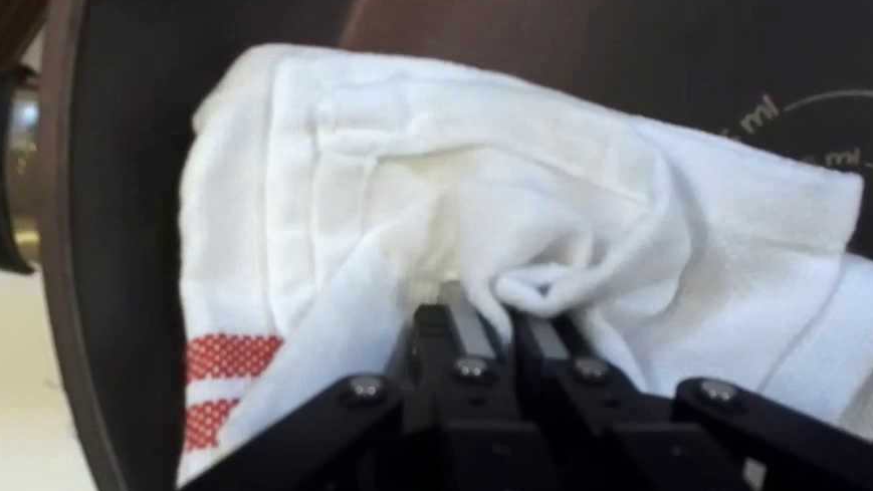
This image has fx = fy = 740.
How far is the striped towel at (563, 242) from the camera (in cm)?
14.9
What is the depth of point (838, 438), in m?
0.105
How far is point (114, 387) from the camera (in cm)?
14.8
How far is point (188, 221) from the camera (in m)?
0.154
